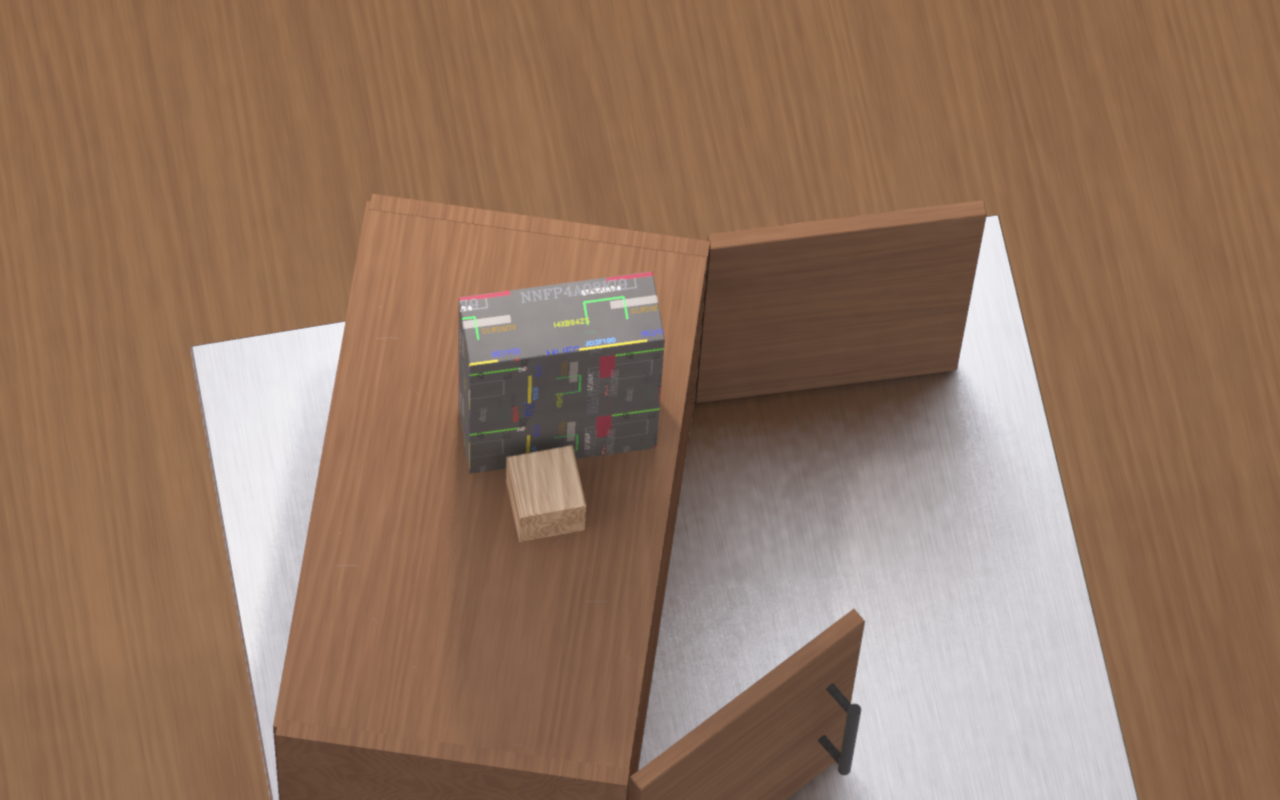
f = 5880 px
The cube @ <545, 493> and the surface at <692, 369> are 38 centimetres apart.
The depth at the surface at <638, 534> is 462 centimetres.
The estimated distance from the surface at <1069, 134> to the box @ <560, 369> is 161 centimetres.
The estimated depth of the surface at <1069, 134> from the camera is 599 centimetres.
Looking through the camera, the surface at <1063, 359> is about 589 centimetres away.
Measured from the camera, the box @ <560, 369> is 448 centimetres away.
The surface at <88, 733> is more remote from the camera than the surface at <721, 361> by 76 centimetres.
